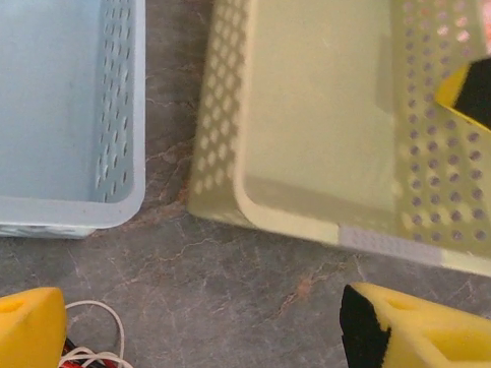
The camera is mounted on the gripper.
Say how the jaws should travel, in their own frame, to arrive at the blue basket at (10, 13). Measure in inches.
left: 5.4; up: 1.6; forward: 8.9
